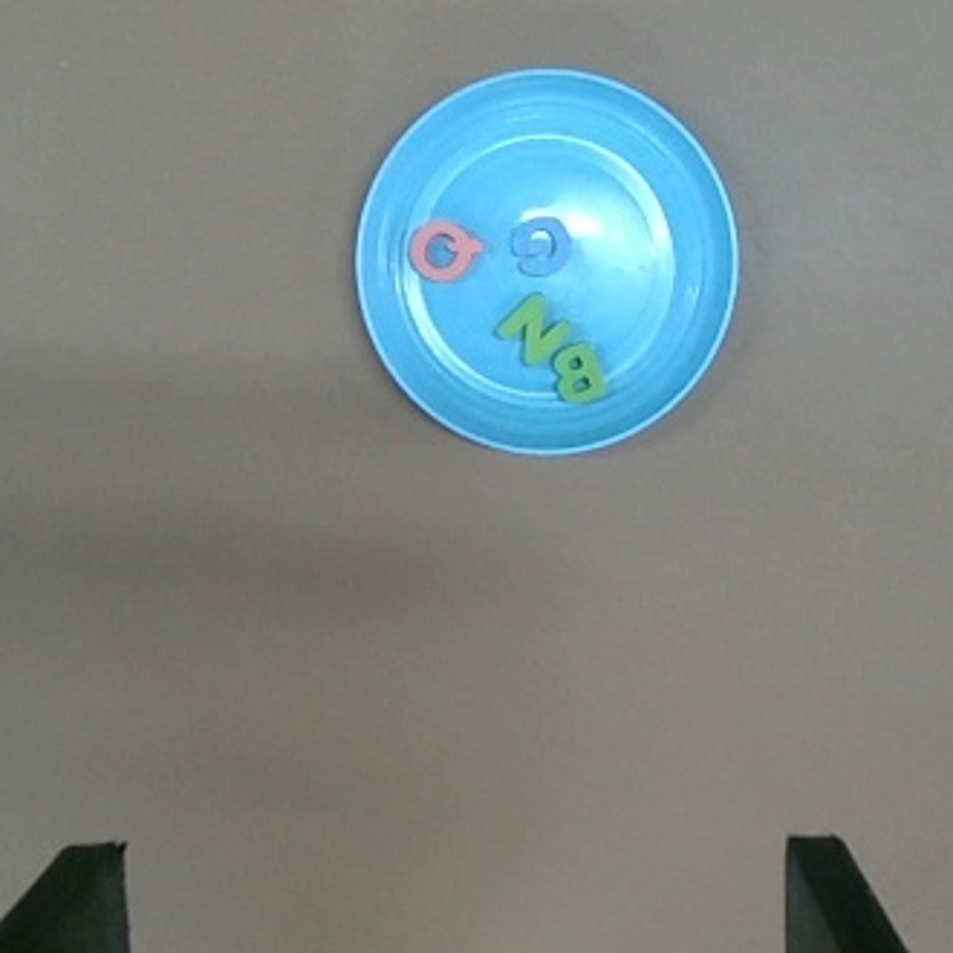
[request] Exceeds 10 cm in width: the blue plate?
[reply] Yes.
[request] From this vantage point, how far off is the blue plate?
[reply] Measured from the camera, the blue plate is 58.6 cm away.
